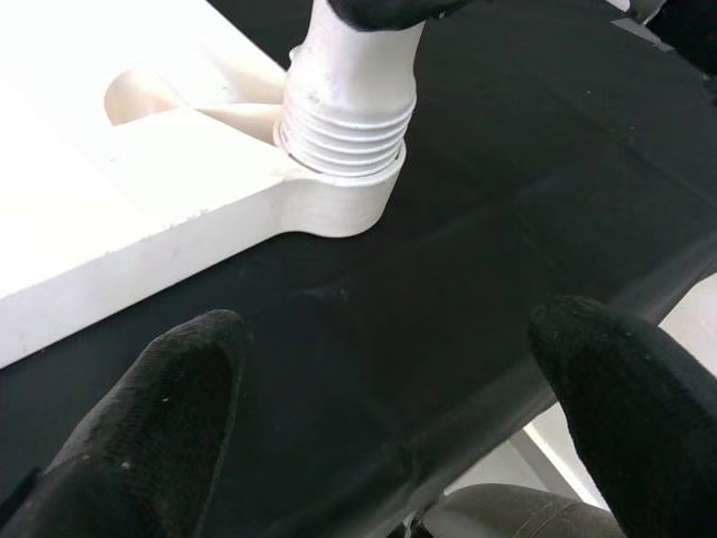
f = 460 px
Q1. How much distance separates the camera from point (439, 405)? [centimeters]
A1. 20.9 cm or so.

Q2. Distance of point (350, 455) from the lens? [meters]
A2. Roughly 0.190 m from the viewpoint.

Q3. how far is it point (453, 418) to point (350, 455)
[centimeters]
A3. Somewhere around 5.1 cm.

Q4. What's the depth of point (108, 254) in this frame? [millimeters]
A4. Estimated at 177 mm.

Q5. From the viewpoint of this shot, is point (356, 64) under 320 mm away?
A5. Yes.

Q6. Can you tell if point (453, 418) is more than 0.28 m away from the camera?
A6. No.

